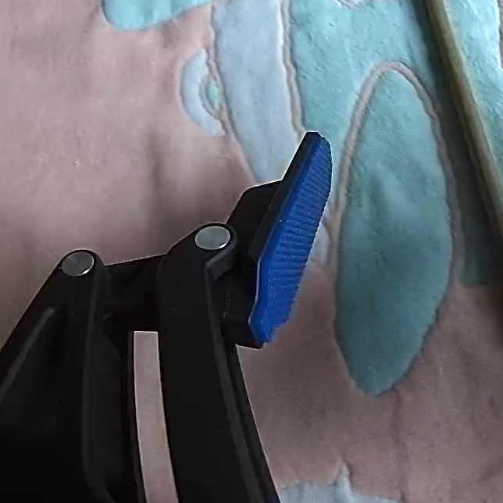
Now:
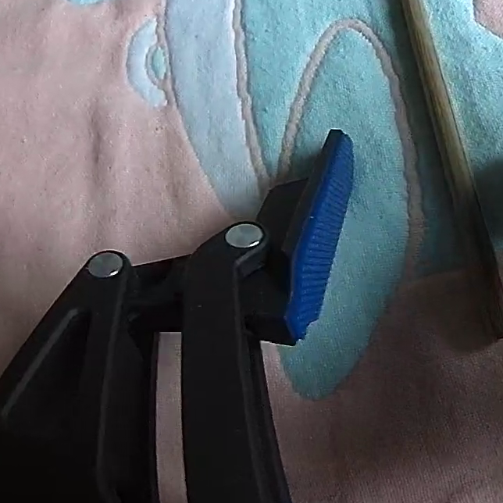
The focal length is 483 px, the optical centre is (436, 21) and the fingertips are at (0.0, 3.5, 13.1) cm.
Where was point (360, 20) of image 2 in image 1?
[402, 63]
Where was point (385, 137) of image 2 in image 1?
[430, 170]
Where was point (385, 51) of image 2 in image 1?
[426, 93]
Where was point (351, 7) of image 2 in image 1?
[394, 50]
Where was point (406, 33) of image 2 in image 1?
[444, 77]
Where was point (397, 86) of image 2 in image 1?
[438, 125]
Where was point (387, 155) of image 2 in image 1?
[432, 185]
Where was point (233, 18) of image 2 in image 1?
[283, 54]
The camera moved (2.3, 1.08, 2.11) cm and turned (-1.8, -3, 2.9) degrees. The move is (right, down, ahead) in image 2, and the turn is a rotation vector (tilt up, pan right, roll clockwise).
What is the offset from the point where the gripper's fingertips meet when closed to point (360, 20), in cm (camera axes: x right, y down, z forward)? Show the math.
Same point in image 1: (402, 63)
Lens distortion: small
With the camera's turn undone = (402, 63) rotated by (1.8, 3, -2.9) degrees = (429, 49)
Parallax in x = 429 - 360 = 69 px
Pixels from centre = 429 - 436 = -7 px
Depth = (focal length * move right - pixels from centre * move ahead) / parallax = (483 * 2.3 - (-7) * 2.11) / 69 = (1110.9 - (-14.77)) / 69 = 1125.67 / 69 = 16.3 cm
Right of the camera = (x - centre x) * depth / focal length = (360 - 436) * 16.3 / 483 = -2.6 cm
Down from the camera = (y - centre y) * depth / focal length = (20 - 21) * 16.3 / 483 = 0.0 cm
Offset = (right, down, depth) - fingertips = (-2.6, 0.0, 16.3) - (0.0, 3.5, 13.1) = (-2.6, -3.5, 3.2) cm
Between the fingers? no
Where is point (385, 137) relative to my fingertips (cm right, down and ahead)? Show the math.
Same point in image 1: (430, 170)
Lens distortion: small
With the camera's turn undone = (430, 170) rotated by (1.8, 3, -2.9) degrees = (462, 153)
Parallax in x = 462 - 385 = 77 px
Pixels from centre = 462 - 436 = 26 px
Depth = (focal length * move right - pixels from centre * move ahead) / parallax = (483 * 2.3 - 26 * 2.11) / 77 = (1110.9 - 54.86) / 77 = 1056.04 / 77 = 13.7 cm
Right of the camera = (x - centre x) * depth / focal length = (385 - 436) * 13.7 / 483 = -1.4 cm
Down from the camera = (y - centre y) * depth / focal length = (137 - 21) * 13.7 / 483 = 3.3 cm
Offset = (right, down, depth) - fingertips = (-1.4, 3.3, 13.7) - (0.0, 3.5, 13.1) = (-1.4, -0.2, 0.6) cm
Between the fingers? maybe
